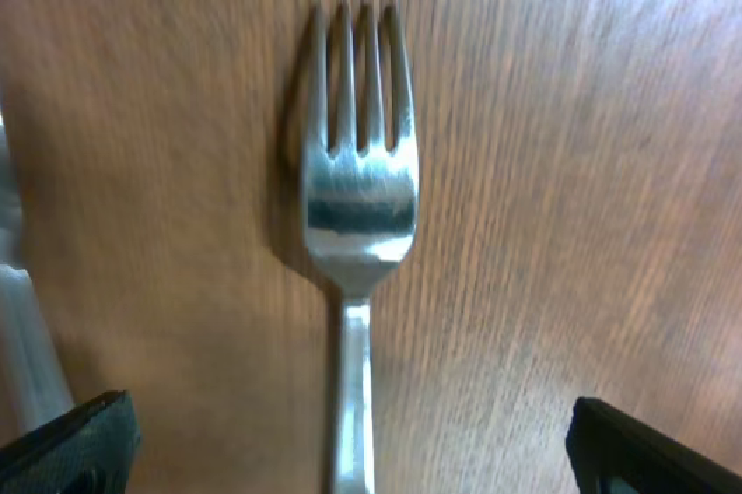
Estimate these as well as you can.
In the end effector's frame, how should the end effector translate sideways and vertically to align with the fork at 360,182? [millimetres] Right: 3 mm, then up: 40 mm
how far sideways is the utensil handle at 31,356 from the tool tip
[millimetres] Left: 94 mm
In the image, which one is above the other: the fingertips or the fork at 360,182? The fork at 360,182
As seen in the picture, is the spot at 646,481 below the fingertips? Yes
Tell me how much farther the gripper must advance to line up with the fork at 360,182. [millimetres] 35 mm
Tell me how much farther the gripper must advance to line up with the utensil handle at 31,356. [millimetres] 36 mm
